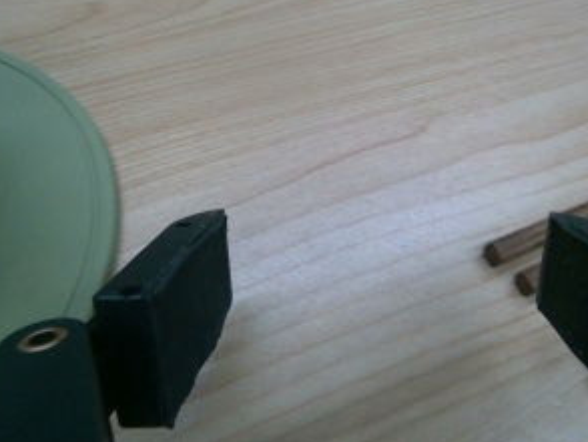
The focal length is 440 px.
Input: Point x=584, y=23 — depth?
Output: Looks like 7.0 inches.
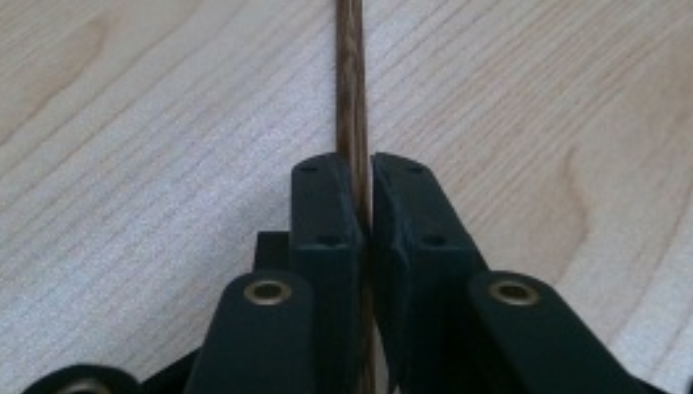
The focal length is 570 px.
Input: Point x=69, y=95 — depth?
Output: Looks like 4.7 inches.
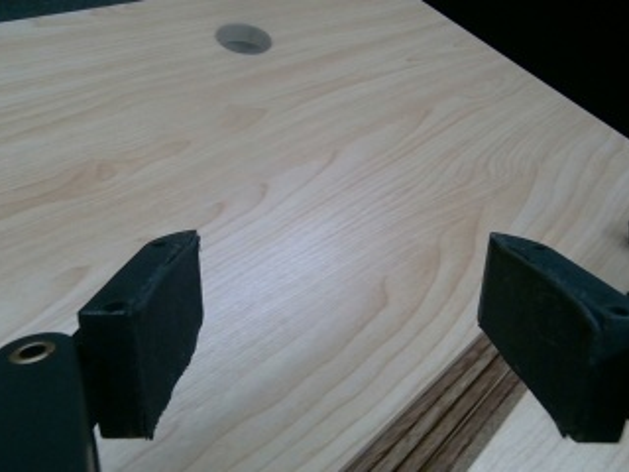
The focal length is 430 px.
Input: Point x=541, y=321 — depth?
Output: Looks like 3.2 inches.
